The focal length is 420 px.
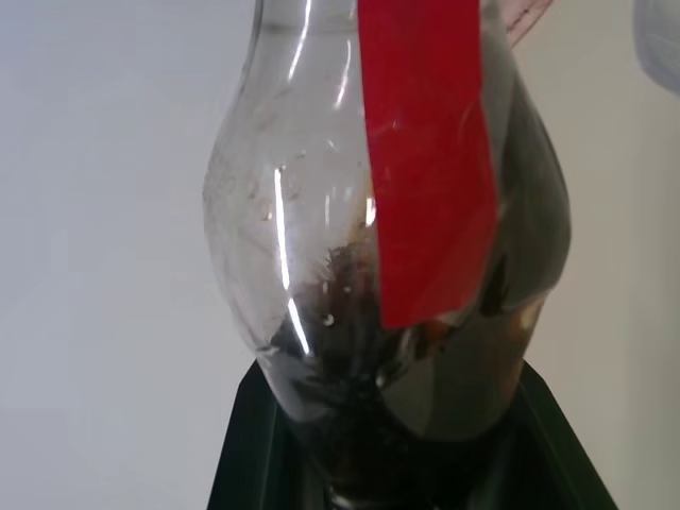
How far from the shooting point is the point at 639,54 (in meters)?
0.305

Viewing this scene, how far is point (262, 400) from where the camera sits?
0.214 feet

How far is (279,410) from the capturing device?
0.206 ft

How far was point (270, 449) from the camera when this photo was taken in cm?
6.2

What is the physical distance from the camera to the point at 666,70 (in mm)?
279

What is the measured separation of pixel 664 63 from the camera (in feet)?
0.925

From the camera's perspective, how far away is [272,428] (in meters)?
0.063

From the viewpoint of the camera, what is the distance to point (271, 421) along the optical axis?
0.063 m
